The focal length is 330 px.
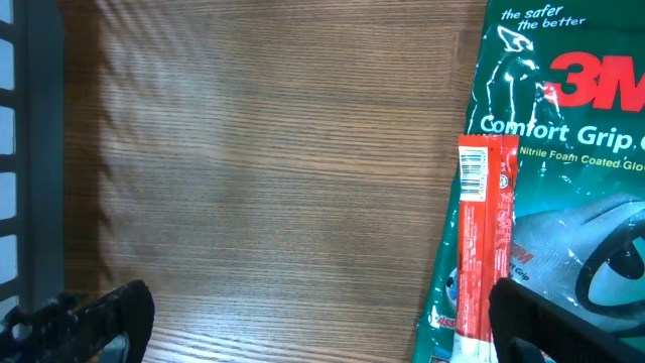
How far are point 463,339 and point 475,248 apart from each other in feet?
0.185

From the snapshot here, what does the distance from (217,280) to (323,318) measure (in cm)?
7.9

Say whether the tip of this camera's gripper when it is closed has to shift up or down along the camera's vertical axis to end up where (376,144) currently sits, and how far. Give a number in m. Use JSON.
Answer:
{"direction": "up", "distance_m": 0.058}

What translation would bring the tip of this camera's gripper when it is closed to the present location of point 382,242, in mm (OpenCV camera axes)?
(40, 6, 123)

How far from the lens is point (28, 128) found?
0.657 feet

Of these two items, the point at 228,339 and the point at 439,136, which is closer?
the point at 439,136

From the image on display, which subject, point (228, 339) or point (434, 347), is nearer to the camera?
point (434, 347)

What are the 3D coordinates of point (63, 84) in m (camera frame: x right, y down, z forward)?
(-0.186, -0.070, 0.232)

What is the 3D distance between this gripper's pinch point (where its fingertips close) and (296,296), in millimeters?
140

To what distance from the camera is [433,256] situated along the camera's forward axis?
0.216 meters

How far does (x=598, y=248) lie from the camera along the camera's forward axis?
0.581 ft

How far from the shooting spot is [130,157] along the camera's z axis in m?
0.231

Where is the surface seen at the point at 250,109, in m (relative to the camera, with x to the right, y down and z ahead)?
(-0.049, -0.049, 0.221)

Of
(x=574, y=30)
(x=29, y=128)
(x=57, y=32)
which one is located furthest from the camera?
(x=57, y=32)

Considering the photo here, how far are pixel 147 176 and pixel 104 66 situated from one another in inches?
3.31

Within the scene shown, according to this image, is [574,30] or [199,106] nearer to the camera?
[574,30]

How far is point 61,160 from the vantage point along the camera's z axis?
0.765 ft

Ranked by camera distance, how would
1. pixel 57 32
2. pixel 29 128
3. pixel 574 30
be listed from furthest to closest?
pixel 57 32 → pixel 29 128 → pixel 574 30

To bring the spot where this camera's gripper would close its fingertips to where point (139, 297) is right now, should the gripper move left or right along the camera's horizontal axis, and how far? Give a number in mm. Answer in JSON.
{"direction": "left", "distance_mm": 48}

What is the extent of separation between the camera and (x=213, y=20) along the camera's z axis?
0.220m

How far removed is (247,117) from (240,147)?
0.021 metres

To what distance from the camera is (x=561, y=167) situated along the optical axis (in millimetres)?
182

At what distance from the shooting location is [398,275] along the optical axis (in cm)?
21.9

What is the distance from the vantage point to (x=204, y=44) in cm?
22.1

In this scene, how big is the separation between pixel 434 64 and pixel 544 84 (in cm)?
6.3

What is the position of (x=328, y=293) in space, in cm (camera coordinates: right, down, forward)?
(0.3, 7.6, 22.4)

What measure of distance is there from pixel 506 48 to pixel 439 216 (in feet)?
0.355
